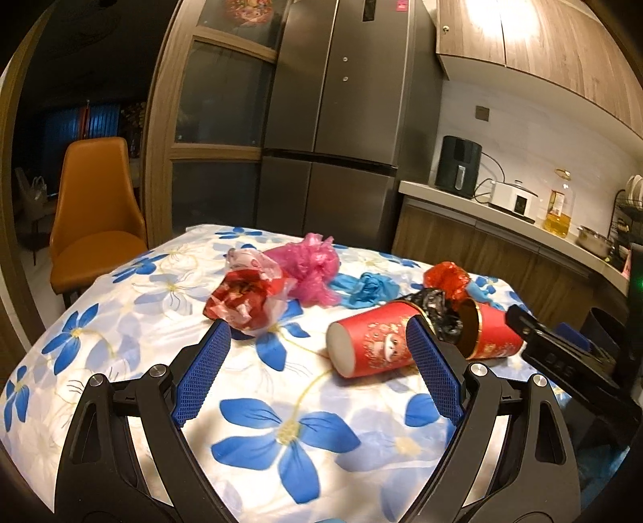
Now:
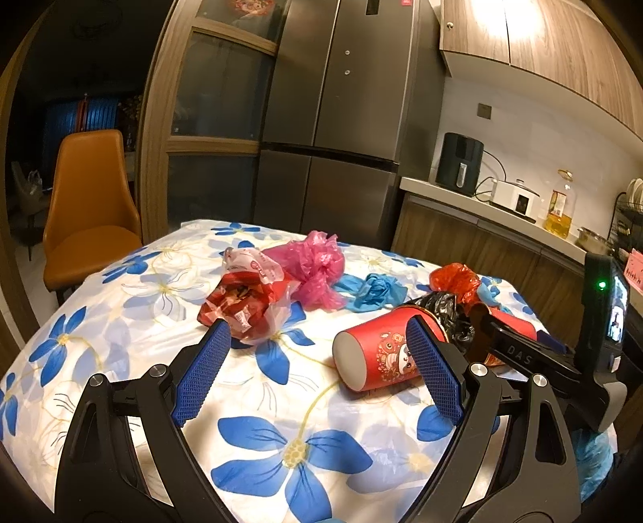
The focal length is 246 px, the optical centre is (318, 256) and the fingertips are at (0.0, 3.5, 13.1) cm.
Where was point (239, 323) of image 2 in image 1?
[240, 315]
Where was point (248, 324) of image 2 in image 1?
[249, 315]
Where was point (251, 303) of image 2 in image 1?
[252, 297]
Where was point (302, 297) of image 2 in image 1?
[300, 294]
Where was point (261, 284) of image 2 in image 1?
[260, 280]
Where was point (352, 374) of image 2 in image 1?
[343, 362]
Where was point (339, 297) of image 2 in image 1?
[334, 294]
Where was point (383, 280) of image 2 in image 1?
[377, 279]
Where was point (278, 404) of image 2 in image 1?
[275, 388]
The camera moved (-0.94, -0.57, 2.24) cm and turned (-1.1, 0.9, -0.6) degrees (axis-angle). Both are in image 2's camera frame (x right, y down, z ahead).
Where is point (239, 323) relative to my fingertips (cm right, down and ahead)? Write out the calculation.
In image 1: (240, 315)
Lens distortion: small
Without the rotation = (240, 315) rotated by (1.1, -0.9, 0.6) degrees = (235, 309)
Shift in y = 309 - 323 = -14 px
Pixels from centre = 309 - 256 = 53 px
Depth = (focal length * move down - pixels from centre * move ahead) / shift = (246 * (-0.57) - 53 * 2.24) / (-14) = (-140.22 - 118.72) / (-14) = -258.94 / (-14) = 18.5 cm
Right of the camera ≈ -6.4 cm
Down from the camera ≈ 5.4 cm
From the fingertips = (right, down, depth) - fingertips = (-6.4, 5.4, 18.5) - (0.0, 3.5, 13.1) = (-6.4, 1.9, 5.4) cm
Between the fingers? no
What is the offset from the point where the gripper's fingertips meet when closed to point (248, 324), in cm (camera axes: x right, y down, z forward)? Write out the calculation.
In image 1: (249, 315)
Lens distortion: small
Without the rotation = (249, 315) rotated by (1.1, -0.9, 0.6) degrees = (245, 310)
Shift in y = 310 - 324 = -14 px
Pixels from centre = 310 - 256 = 54 px
Depth = (focal length * move down - pixels from centre * move ahead) / shift = (246 * (-0.57) - 54 * 2.24) / (-14) = (-140.22 - 120.96) / (-14) = -261.18 / (-14) = 18.7 cm
Right of the camera ≈ -5.6 cm
Down from the camera ≈ 5.4 cm
From the fingertips = (right, down, depth) - fingertips = (-5.6, 5.4, 18.7) - (0.0, 3.5, 13.1) = (-5.6, 1.9, 5.6) cm
Between the fingers? no
